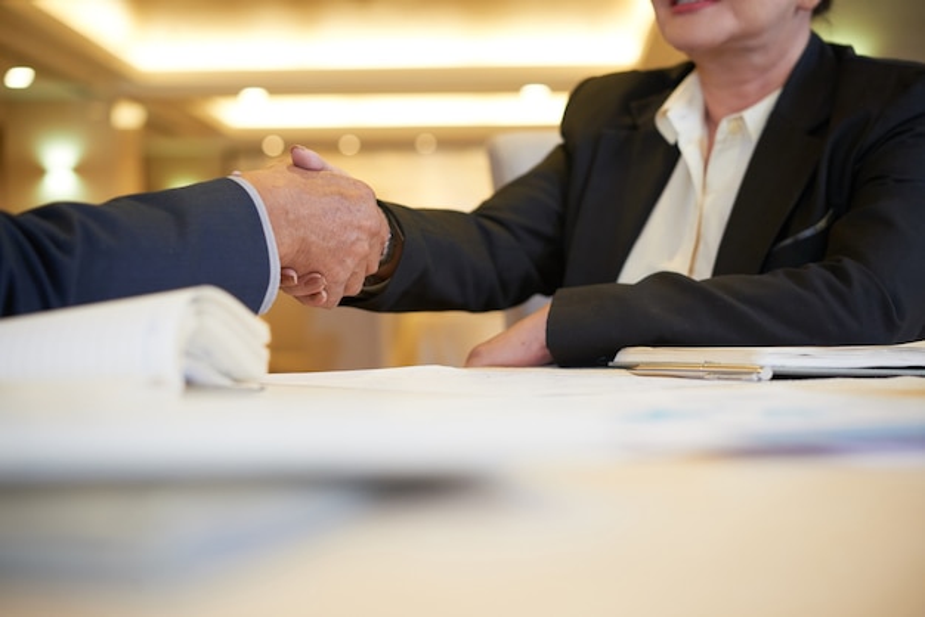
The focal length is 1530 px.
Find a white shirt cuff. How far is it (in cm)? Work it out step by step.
Position in the image: (269, 244)
Edges: (248, 182), (269, 309)
Size in the image = sqrt((269 - 248)^2 + (309 - 182)^2) = 129 px
True size: about 9.1 cm
Depth = focal length * true size / size in the image = 1530 * 9.1 / 129 = 107.9 cm
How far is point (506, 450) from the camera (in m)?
0.776
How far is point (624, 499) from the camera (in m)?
0.777
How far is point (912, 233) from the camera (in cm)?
147.4
